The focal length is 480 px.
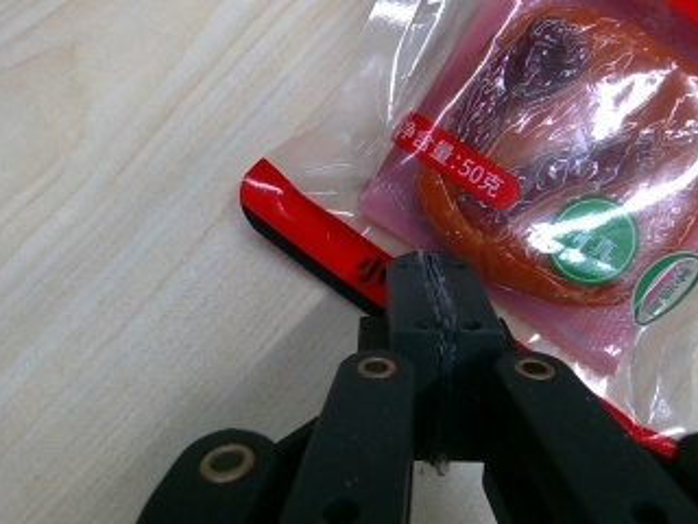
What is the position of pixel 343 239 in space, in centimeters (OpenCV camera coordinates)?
(-0.1, -0.6, 11.5)

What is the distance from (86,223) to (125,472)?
0.06 metres

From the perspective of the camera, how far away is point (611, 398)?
9.9cm

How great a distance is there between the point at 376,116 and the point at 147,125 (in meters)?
0.06

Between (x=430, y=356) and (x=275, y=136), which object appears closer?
(x=430, y=356)

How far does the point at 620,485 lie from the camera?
0.05 metres

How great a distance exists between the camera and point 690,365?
0.11m

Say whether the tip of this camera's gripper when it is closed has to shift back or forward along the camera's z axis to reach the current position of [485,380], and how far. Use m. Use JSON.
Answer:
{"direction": "back", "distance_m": 0.038}

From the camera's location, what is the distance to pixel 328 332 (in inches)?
4.51

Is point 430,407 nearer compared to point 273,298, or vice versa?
point 430,407

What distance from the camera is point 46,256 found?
0.389ft

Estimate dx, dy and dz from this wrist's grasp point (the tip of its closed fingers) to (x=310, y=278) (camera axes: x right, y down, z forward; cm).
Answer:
(-2.7, -0.4, 0.5)

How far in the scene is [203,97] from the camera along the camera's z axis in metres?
0.13

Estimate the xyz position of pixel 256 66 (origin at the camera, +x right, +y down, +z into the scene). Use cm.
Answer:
(-2.5, -5.3, 13.0)

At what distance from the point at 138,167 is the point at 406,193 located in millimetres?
68

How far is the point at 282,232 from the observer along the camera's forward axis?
117 mm

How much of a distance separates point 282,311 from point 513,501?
0.07 meters

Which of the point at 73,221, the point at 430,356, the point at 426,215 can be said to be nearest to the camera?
the point at 430,356

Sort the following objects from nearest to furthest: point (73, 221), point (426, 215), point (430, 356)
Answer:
point (430, 356) < point (426, 215) < point (73, 221)

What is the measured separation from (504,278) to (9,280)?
0.11 meters

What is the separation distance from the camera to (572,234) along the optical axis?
0.11 meters

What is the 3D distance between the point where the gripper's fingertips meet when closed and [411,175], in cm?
2.9

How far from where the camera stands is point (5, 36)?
0.432ft

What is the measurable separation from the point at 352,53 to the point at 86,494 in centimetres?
12.6

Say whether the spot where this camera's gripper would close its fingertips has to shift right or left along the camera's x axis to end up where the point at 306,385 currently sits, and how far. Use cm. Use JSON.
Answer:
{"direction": "left", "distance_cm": 2.8}

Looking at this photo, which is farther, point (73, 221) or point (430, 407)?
point (73, 221)

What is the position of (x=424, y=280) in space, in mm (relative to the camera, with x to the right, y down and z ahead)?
(14, 3, 89)
